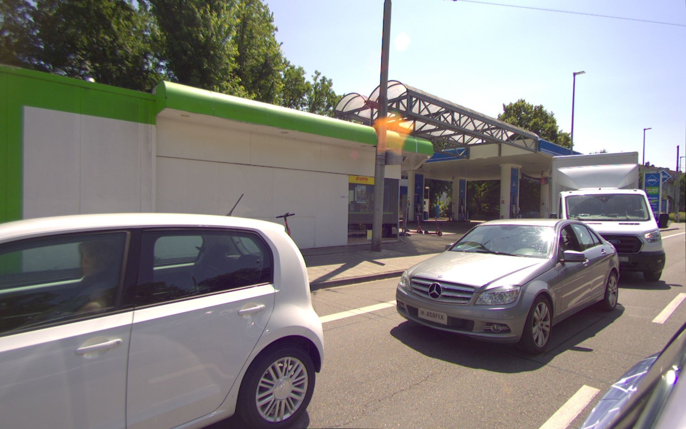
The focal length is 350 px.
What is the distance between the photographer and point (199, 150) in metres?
9.03

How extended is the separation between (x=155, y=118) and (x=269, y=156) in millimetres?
3063

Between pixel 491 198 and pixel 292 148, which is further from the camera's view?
pixel 491 198

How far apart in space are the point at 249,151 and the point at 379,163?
13.5 feet

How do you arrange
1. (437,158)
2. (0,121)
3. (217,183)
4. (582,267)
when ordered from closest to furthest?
(582,267)
(0,121)
(217,183)
(437,158)

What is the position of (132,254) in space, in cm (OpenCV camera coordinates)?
(-151, 31, 259)

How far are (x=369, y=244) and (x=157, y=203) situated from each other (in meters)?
7.22

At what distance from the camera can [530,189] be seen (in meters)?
48.3

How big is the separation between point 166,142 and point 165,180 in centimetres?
87

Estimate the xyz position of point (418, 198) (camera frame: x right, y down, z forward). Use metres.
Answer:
(7.74, -1.13, 34.01)

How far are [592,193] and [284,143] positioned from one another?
8.50 meters

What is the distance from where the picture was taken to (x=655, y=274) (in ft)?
26.4

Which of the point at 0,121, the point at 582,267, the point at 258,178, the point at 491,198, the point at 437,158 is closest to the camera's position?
the point at 582,267

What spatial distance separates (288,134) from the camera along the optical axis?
10524mm

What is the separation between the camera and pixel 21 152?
264 inches

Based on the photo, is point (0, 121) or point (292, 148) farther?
point (292, 148)

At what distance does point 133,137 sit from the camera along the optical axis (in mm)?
7930

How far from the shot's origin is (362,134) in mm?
11045

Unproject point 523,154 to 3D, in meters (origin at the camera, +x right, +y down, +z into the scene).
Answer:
(11.65, -3.40, 22.37)

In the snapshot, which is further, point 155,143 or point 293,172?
point 293,172

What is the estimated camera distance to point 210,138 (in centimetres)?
922

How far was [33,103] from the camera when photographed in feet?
22.4

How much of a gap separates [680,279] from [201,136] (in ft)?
38.7
